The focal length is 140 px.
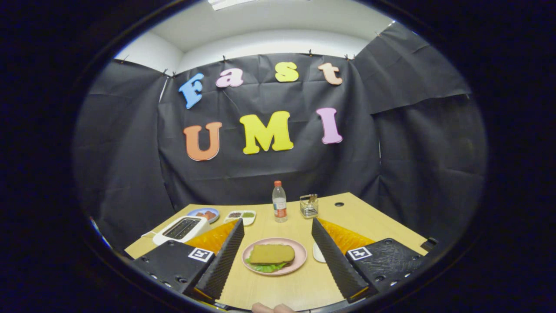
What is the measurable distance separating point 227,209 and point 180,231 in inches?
19.65

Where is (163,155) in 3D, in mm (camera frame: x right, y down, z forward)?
(-891, -31, 767)

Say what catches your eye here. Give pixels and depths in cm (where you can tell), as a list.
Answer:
- toaster [182,229]: 27.4 cm
- pink plate [299,262]: 31.0 cm
- leafy greens [266,268]
- divided dish [244,214]: 66.4 cm
- bottle [279,201]: 59.1 cm
- clear holder [308,205]

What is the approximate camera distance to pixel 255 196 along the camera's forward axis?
96.1 cm

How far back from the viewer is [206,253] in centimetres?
6.0

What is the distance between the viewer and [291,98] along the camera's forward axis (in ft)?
3.092

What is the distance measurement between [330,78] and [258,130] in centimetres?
76.6

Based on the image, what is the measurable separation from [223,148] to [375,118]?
1.214m

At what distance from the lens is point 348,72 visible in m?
0.871

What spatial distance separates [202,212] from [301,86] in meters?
1.193

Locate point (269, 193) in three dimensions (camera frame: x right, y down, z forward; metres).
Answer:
(-0.085, 0.280, 0.974)

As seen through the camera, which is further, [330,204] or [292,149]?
[292,149]

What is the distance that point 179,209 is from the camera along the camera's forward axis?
2.704 feet

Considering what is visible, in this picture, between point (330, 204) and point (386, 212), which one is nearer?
point (330, 204)

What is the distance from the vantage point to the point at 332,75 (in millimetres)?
904

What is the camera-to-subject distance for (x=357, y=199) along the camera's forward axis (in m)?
0.763

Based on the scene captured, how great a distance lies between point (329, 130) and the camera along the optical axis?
3.183 feet

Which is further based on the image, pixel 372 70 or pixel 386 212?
pixel 386 212
